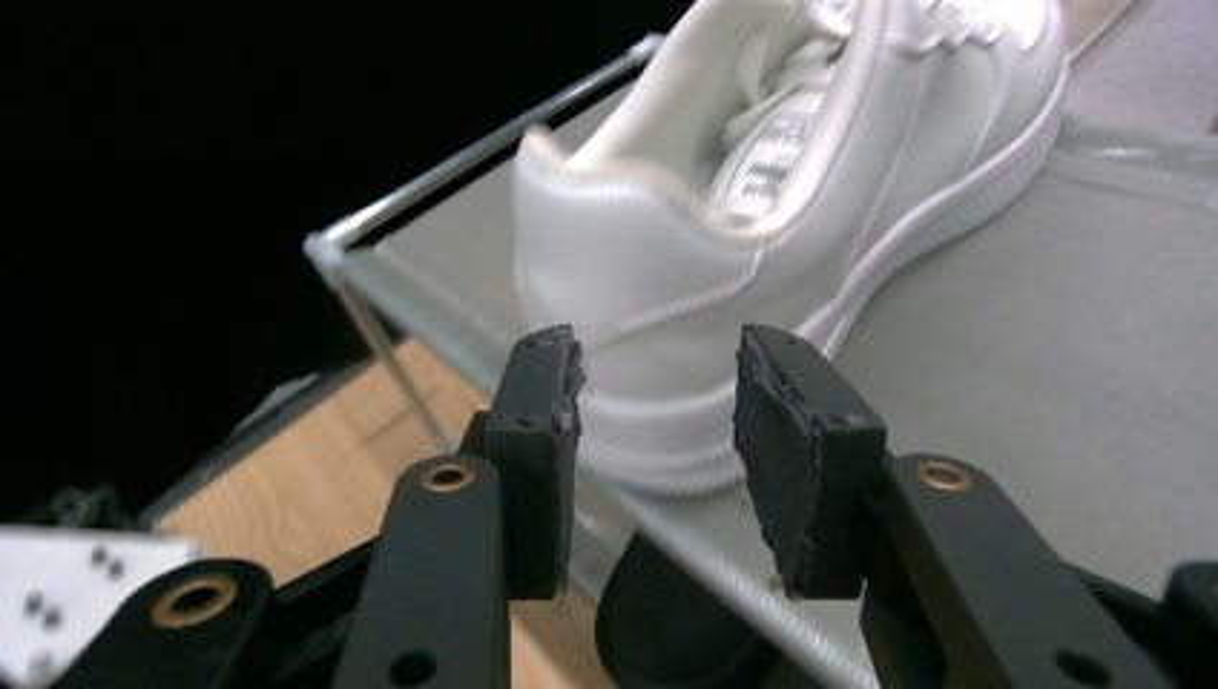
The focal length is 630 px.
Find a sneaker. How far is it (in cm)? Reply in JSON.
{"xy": [825, 133], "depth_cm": 15.1}
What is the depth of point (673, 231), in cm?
13.1
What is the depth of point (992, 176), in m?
0.22
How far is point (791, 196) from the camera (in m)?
0.15
